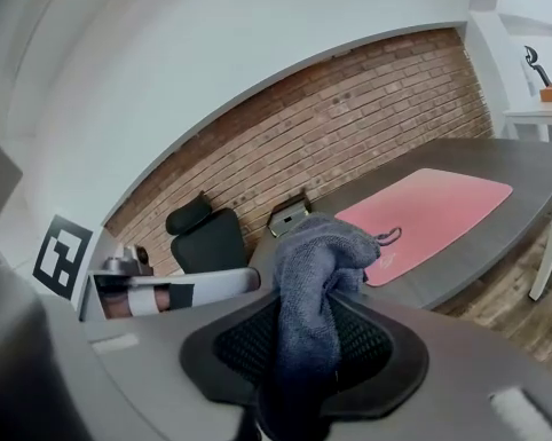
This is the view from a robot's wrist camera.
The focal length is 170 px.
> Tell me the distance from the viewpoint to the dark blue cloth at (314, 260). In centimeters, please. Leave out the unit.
10.2
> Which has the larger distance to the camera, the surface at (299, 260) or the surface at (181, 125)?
surface at (181, 125)
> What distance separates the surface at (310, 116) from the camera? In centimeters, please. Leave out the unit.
80.9
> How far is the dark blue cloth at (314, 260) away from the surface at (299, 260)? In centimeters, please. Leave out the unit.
0.9
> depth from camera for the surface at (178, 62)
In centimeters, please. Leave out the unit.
66.6
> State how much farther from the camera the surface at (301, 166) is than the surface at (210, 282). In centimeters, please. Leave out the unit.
78.2
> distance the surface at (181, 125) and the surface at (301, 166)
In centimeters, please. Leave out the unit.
68.7
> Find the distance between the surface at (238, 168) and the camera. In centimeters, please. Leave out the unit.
97.7
